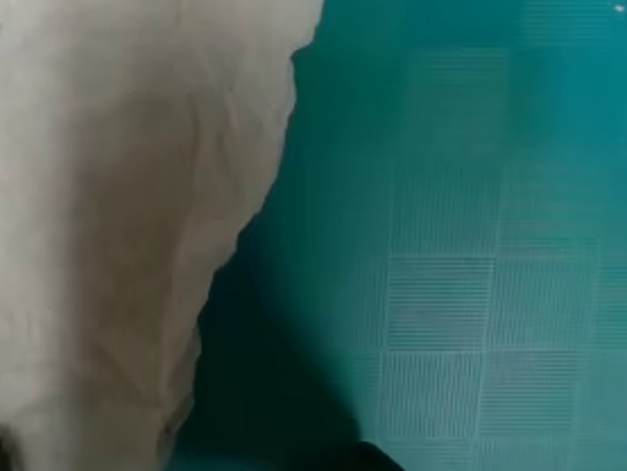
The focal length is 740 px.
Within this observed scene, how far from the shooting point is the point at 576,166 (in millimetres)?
94

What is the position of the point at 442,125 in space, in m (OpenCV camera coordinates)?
(0.015, -0.013, 0.090)

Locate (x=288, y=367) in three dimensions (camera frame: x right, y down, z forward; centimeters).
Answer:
(-0.4, 1.7, 9.6)

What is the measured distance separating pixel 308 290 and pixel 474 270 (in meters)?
0.020

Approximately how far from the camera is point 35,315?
8.5 cm

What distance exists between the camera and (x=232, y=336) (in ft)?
0.307

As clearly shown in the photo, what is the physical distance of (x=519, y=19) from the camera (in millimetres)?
88

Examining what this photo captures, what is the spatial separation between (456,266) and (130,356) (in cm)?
4.2

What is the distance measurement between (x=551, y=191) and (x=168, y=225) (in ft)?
0.151

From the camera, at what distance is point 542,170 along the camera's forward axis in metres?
0.094

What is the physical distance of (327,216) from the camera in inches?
3.60

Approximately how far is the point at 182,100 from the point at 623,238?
0.185ft

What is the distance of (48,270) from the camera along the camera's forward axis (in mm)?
85

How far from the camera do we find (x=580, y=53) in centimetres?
9.0

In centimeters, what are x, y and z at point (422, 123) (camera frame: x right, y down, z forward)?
(1.2, -1.3, 9.0)

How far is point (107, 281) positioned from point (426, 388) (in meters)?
0.043

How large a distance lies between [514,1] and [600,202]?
0.027 meters

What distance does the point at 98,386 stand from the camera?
8.9cm
